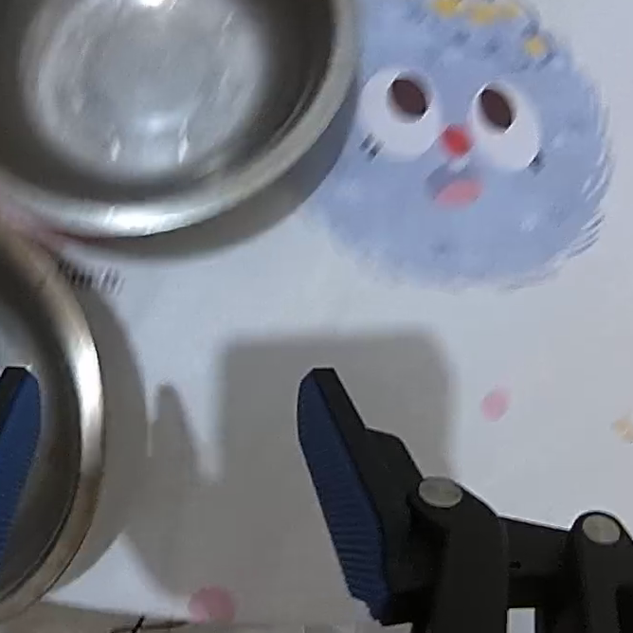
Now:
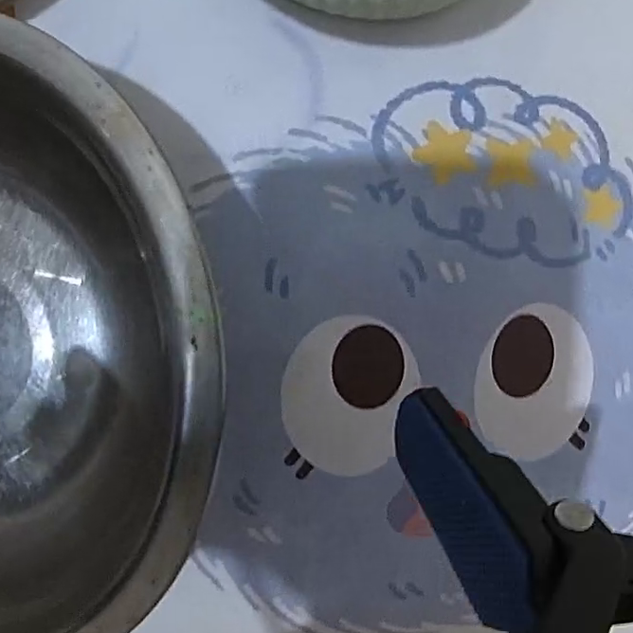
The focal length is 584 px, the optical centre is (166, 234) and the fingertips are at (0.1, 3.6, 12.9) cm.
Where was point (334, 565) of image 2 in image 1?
[393, 221]
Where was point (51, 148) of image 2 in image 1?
out of view
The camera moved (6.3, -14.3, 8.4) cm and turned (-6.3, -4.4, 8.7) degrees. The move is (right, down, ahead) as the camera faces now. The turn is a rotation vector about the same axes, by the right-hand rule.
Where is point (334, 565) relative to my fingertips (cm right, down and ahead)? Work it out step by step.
Same point in image 1: (393, 221)
Lens distortion: too large to triangulate
Estimated depth ≈ 14.4 cm
Right of the camera ≈ 4.9 cm
Down from the camera ≈ 9.6 cm
Offset = (right, down, depth) − fingertips = (4.9, 9.6, 14.4) − (0.1, 3.6, 12.9) = (4.8, 6.0, 1.5) cm
If I closed now, would that point be between the fingertips? no
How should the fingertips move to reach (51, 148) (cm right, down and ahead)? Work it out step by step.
Same point in image 1: out of view, so can't triangulate
Estimated depth ≈ 14.4 cm
Right of the camera = (x − centre x) × depth ÷ focal length = (51 − 166) × 14.4 ÷ 584 = -2.8 cm
Down from the camera = (y − centre y) × depth ÷ focal length = (148 − 234) × 14.4 ÷ 584 = -2.1 cm
Offset = (right, down, depth) − fingertips = (-2.8, -2.1, 14.4) − (0.1, 3.6, 12.9) = (-2.9, -5.7, 1.5) cm
If I closed now, would that point be between the fingertips? no
